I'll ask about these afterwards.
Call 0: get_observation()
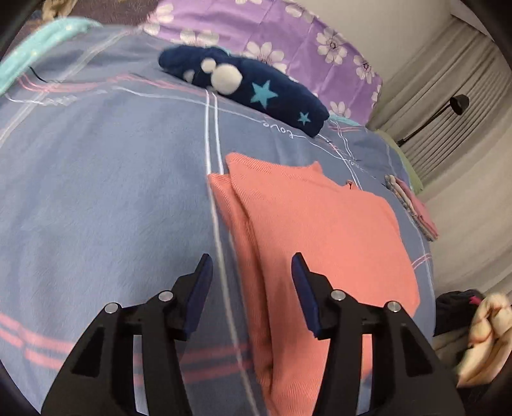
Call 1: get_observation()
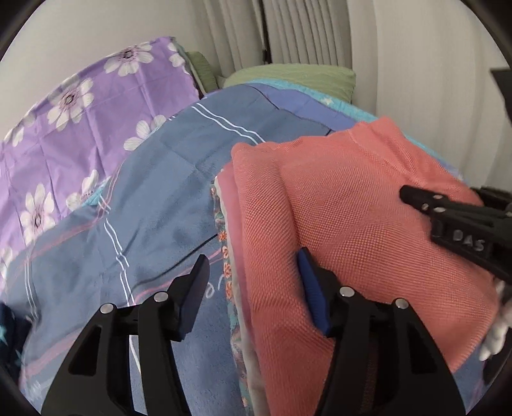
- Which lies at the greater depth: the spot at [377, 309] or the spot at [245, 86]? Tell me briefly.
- My answer is the spot at [245, 86].
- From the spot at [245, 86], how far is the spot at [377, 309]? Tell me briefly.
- Looks like 49.0 cm.
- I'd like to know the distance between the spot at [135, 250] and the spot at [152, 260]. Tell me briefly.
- roughly 6.2 cm
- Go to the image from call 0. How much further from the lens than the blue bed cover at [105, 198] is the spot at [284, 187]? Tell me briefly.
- About 8.6 cm further away.
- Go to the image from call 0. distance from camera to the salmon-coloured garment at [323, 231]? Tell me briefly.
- It's roughly 20.0 cm from the lens.
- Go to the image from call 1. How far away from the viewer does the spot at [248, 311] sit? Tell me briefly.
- Maybe 9.2 cm.
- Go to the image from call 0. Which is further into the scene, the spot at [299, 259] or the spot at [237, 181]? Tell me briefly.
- The spot at [237, 181] is the farther one.
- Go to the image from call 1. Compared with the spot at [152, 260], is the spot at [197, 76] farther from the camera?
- yes
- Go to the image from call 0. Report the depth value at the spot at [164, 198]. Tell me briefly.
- I'd estimate 14.5 cm.
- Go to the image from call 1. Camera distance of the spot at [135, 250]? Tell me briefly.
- Looks like 26.8 cm.
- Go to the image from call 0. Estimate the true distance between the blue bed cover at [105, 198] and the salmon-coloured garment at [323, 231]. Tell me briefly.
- I get 20.4 cm.
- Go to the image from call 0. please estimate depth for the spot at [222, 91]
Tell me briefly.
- Somewhere near 34.0 cm.
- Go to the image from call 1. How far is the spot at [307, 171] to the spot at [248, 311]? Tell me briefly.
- About 10.9 cm apart.
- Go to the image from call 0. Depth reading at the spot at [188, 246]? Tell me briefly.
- 13.5 cm or so.
